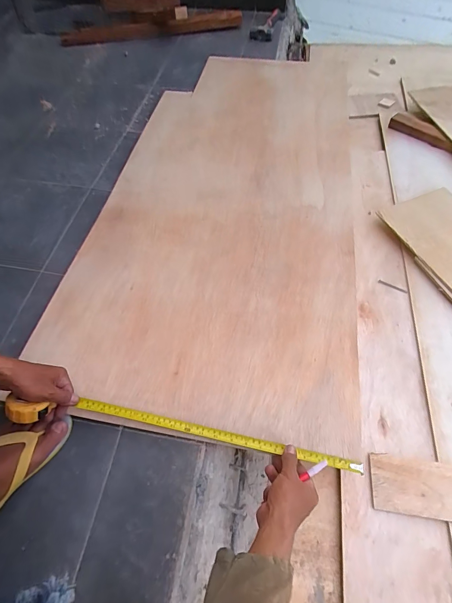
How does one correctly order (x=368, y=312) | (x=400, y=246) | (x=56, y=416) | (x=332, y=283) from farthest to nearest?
(x=400, y=246) > (x=368, y=312) > (x=332, y=283) > (x=56, y=416)

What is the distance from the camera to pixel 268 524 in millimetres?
413

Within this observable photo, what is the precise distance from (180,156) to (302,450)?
0.898m

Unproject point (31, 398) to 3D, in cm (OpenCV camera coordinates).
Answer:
(-31.0, 15.5, 50.0)

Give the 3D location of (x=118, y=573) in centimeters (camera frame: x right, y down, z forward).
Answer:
(-16.0, 40.5, 46.6)

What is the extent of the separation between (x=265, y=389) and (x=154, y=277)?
1.151 feet

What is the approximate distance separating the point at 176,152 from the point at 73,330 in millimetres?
661

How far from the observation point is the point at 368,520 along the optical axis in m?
0.585

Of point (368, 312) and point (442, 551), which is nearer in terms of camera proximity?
point (442, 551)

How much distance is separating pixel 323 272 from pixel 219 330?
0.289m

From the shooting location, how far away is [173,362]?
61.6cm

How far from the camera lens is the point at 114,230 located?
75.7cm

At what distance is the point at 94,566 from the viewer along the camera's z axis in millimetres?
468

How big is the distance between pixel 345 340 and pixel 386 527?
348mm

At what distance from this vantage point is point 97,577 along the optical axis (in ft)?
1.514

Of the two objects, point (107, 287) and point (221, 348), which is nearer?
point (221, 348)

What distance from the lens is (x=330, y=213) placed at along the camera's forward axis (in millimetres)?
842

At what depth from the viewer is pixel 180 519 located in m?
0.500

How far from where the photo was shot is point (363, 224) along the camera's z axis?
96.7 cm

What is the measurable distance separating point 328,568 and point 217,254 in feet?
2.164

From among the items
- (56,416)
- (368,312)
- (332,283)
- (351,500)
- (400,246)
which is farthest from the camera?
(400,246)

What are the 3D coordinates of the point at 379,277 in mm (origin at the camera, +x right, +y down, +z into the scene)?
(424, -67, 867)

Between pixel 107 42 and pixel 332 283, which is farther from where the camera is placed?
pixel 107 42
